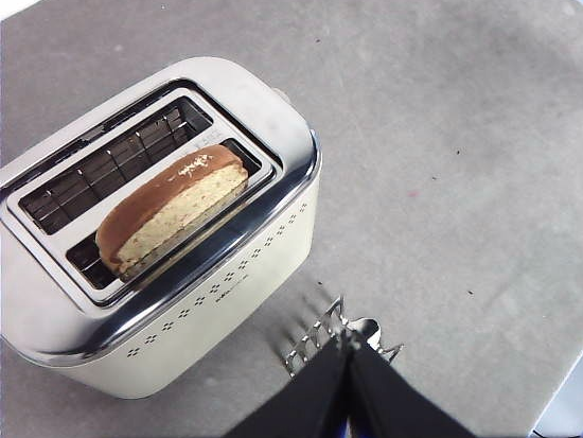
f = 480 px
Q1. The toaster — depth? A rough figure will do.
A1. Maybe 30 cm.

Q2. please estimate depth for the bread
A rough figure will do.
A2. Somewhere near 28 cm.

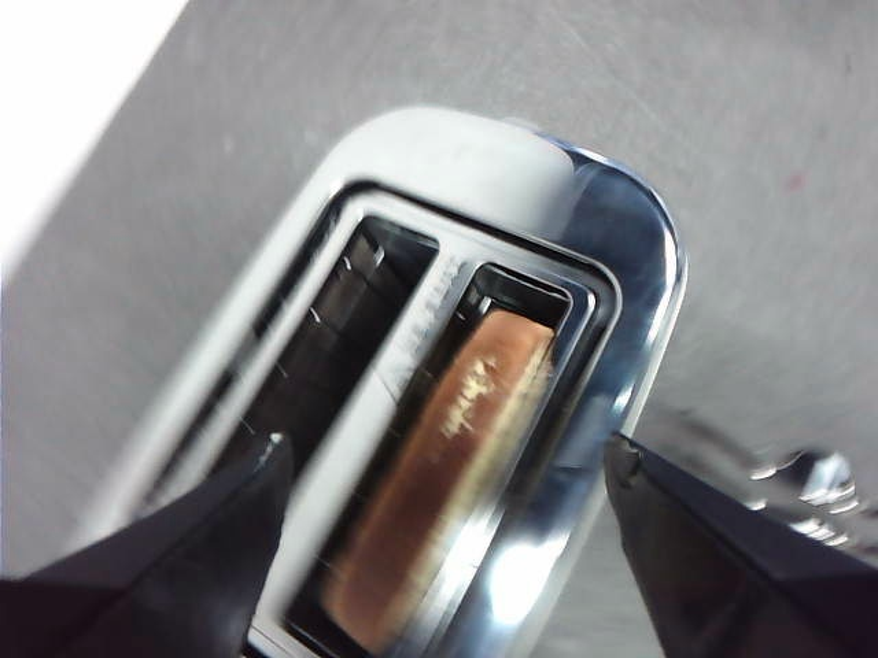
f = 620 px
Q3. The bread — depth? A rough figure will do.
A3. Maybe 16 cm.

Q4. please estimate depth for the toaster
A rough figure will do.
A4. Somewhere near 24 cm.

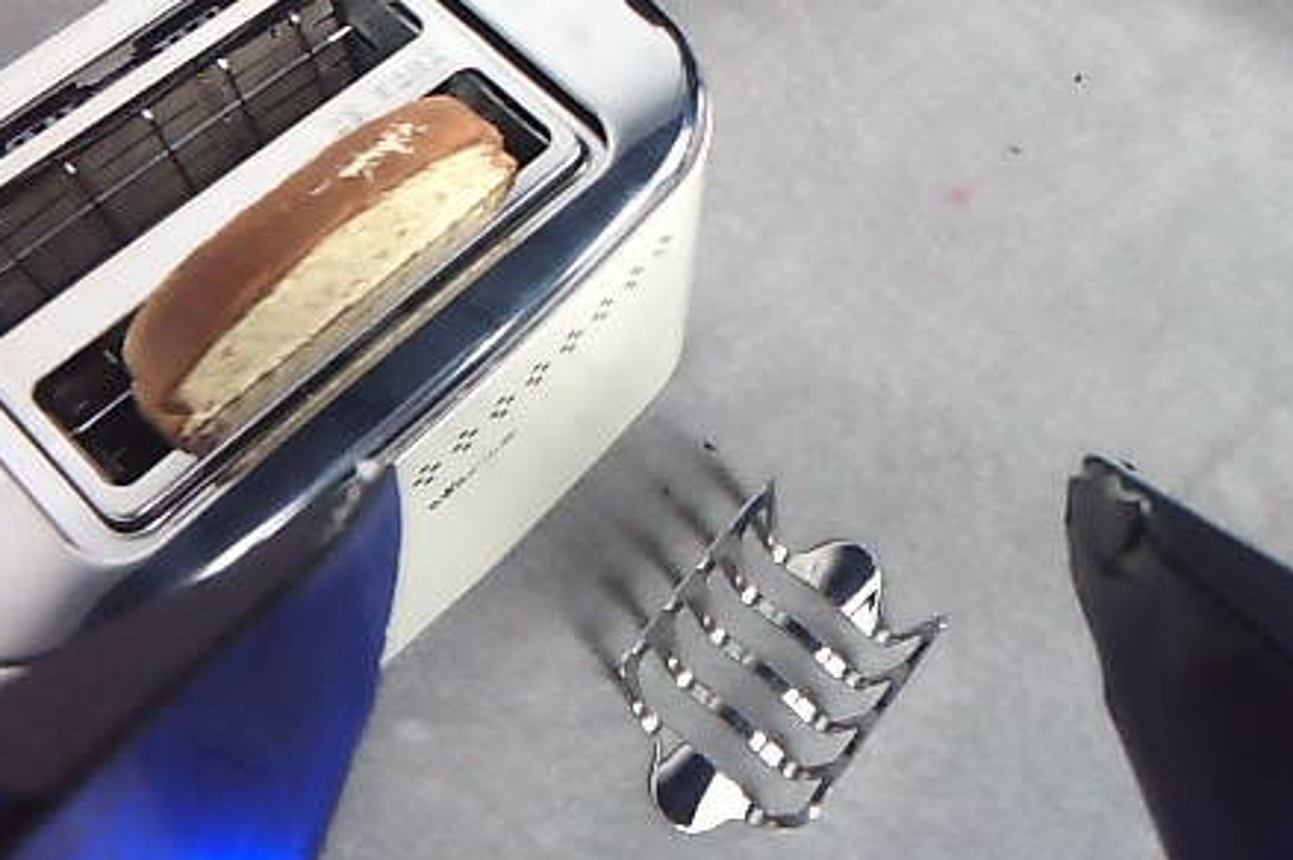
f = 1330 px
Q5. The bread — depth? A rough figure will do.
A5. Maybe 30 cm.

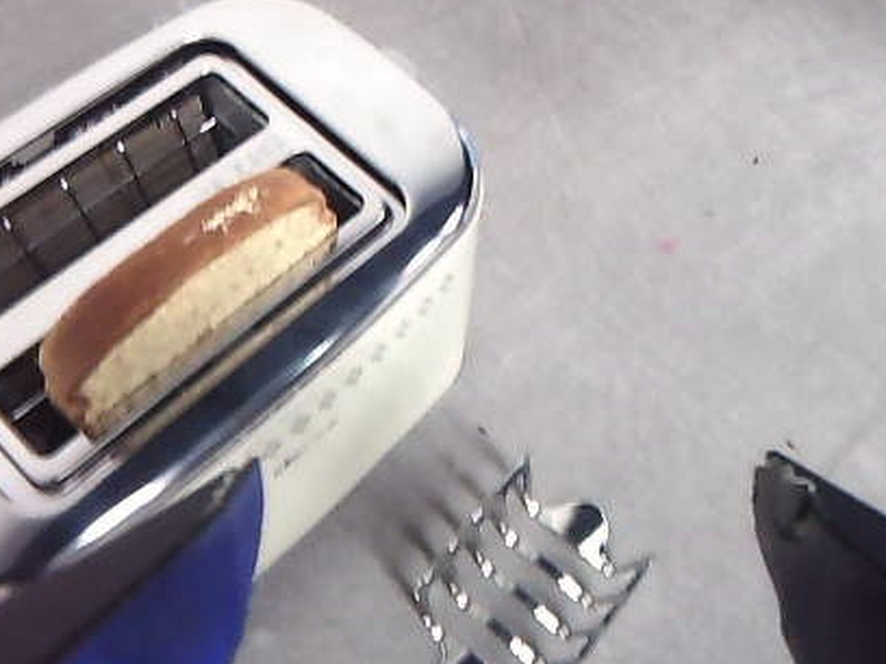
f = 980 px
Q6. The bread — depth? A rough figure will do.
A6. Maybe 29 cm.

